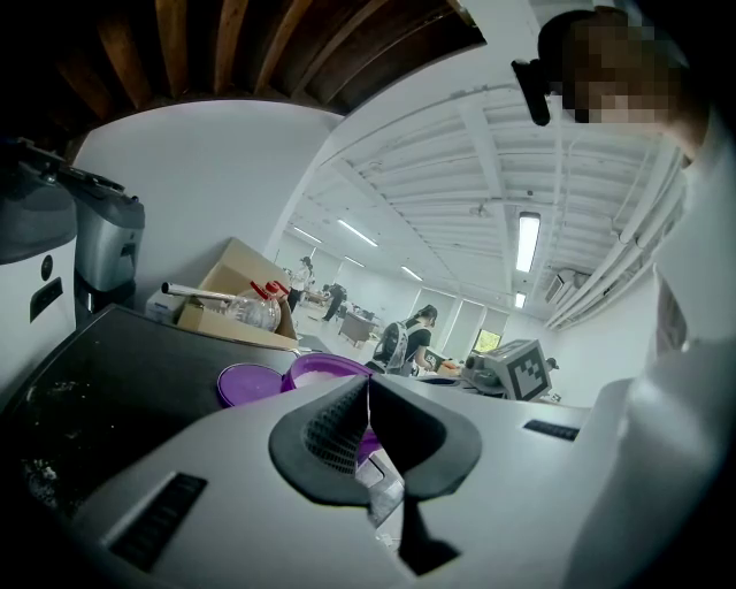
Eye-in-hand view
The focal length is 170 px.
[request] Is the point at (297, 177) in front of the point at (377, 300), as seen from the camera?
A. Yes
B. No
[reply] A. Yes
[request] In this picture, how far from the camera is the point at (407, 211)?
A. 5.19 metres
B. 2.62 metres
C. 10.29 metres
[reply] B. 2.62 metres
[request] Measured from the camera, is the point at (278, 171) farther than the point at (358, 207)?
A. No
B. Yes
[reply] A. No
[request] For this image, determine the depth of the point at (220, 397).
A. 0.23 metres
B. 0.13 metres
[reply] A. 0.23 metres
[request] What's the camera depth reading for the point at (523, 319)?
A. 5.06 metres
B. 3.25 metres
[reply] B. 3.25 metres
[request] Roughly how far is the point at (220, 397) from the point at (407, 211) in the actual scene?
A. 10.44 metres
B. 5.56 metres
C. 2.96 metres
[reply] C. 2.96 metres
